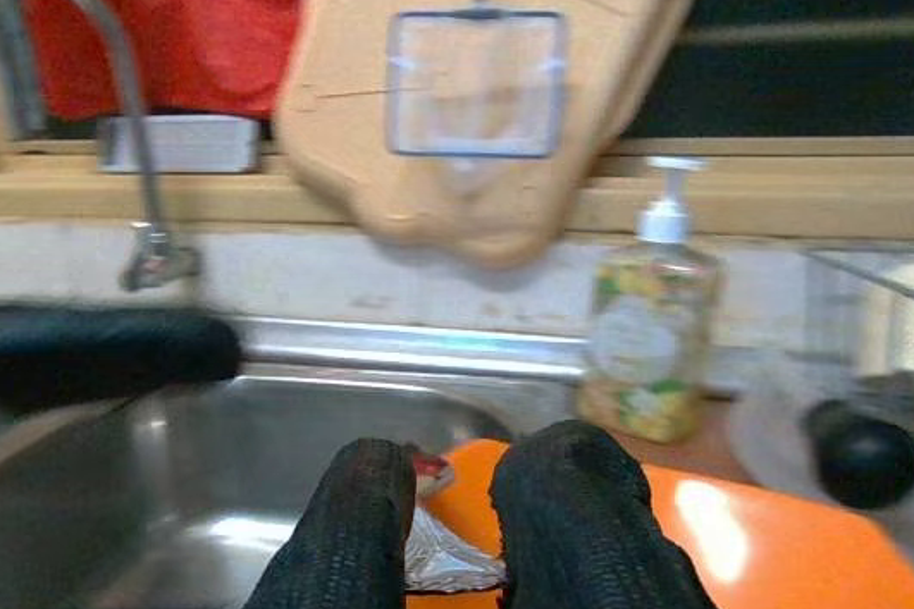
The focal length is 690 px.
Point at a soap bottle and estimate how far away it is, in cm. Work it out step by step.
Position in the image: (658, 286)
Edge pixels: (633, 434), (677, 159)
Span in pixels = sqrt((677 - 633)^2 + (434 - 159)^2) = 278 px
Real span ≈ 17.9 cm
Distance = focal length * real span / span in pixels = 690 * 17.9 / 278 = 44.4 cm
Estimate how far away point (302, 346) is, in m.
0.635
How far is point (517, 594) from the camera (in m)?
0.084
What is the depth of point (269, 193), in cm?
64.7
